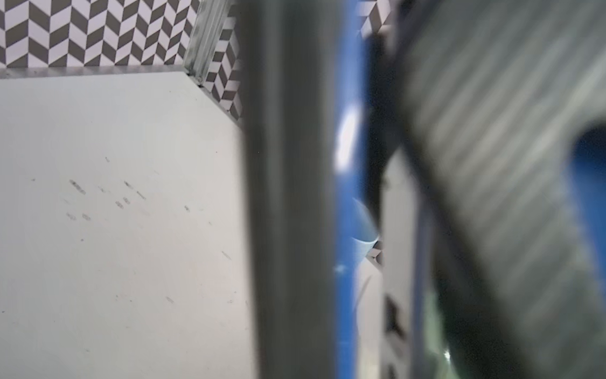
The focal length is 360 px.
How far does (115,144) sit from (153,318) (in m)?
0.249

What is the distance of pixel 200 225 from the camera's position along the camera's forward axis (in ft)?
1.575

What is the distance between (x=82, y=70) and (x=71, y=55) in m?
0.028

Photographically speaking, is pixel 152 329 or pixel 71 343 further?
pixel 152 329

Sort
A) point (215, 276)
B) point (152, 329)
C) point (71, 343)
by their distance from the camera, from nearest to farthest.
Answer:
point (71, 343) → point (152, 329) → point (215, 276)

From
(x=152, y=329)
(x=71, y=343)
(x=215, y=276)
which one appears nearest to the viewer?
(x=71, y=343)

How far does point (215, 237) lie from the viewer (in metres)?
0.477

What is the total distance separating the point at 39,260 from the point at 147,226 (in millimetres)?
114

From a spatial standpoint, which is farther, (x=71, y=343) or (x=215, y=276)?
(x=215, y=276)

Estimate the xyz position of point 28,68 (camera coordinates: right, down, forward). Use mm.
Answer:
(-342, -134, 501)

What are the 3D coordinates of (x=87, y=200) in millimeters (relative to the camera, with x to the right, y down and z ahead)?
(-240, 16, 417)

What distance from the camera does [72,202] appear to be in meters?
0.405

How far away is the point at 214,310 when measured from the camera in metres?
0.394

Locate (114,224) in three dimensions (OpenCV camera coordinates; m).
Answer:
(-0.210, 0.041, 0.411)

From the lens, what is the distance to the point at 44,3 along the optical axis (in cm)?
47.8

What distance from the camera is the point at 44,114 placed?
18.80 inches

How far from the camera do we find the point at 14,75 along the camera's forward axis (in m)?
0.492

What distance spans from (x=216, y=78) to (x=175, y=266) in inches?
16.42

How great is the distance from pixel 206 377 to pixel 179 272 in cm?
12.0

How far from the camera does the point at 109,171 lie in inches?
18.37

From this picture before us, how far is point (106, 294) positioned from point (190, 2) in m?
0.478

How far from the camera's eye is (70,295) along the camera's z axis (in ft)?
1.077
